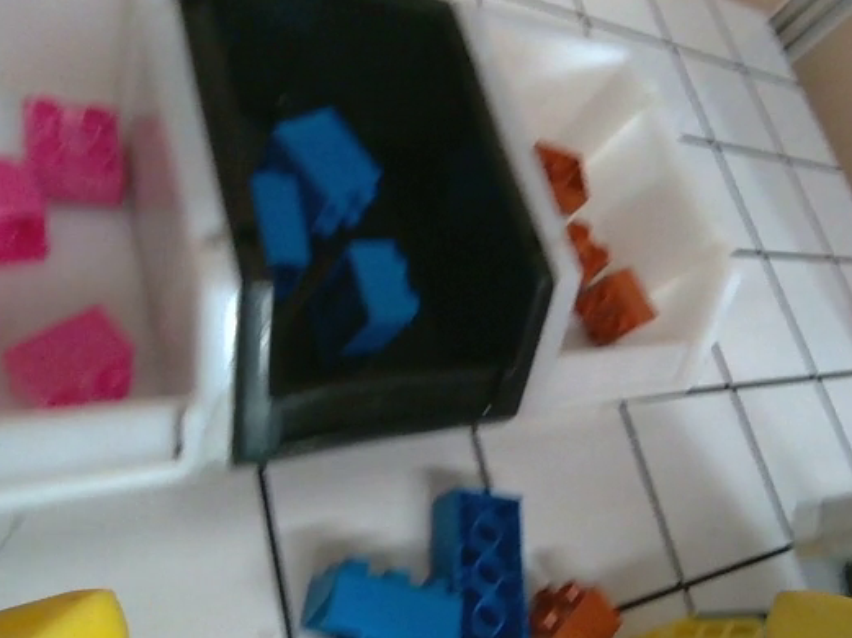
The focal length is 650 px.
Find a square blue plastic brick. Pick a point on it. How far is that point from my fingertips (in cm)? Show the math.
Where the fingertips would meet: at (443, 622), depth ≈ 9.4 cm
Square blue plastic brick: at (478, 539), depth ≈ 25.7 cm
Forward = object depth - fingertip depth = 25.7 - 9.4 = 16.3 cm
Right of the fingertips ≈ 1.6 cm
Down from the fingertips ≈ 2.6 cm
Total distance = √(forward² + right² + down²) = √(16.3² + 1.6² + 2.6²) = 16.6 cm
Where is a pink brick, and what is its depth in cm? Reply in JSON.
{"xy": [79, 362], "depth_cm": 19.6}
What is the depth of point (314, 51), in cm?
26.8
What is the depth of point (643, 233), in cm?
34.3
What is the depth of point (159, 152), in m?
0.204
